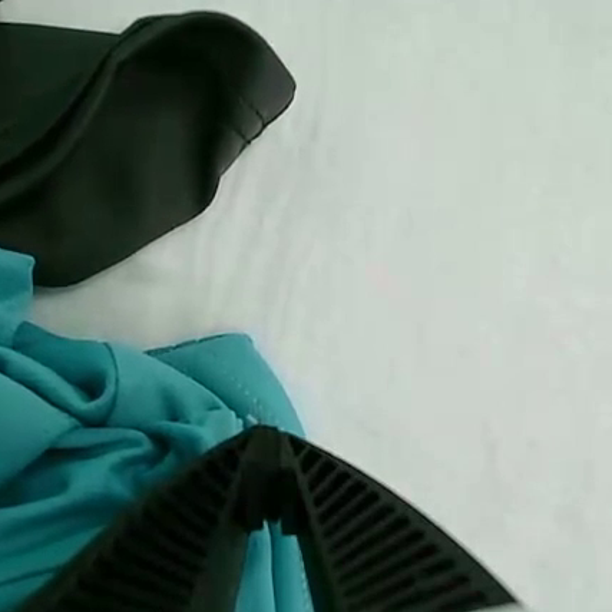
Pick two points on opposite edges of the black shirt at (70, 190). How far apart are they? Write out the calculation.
Physical size ≈ 6.5 cm
Edges: (66, 284), (79, 31)
Apparent size = √((79 - 66)² + (284 - 31)²) = 253 px
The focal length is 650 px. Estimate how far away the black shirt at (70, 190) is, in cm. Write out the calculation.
Distance = focal length × physical size / apparent size = 650 × 6.5 / 253 = 16.7 cm
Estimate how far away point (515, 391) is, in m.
0.164
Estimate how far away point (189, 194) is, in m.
0.163
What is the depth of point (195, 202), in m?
0.164
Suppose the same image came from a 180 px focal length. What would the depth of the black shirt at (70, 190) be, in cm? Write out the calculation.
Distance = focal length × physical size / apparent size = 180 × 6.5 / 253 = 4.6 cm
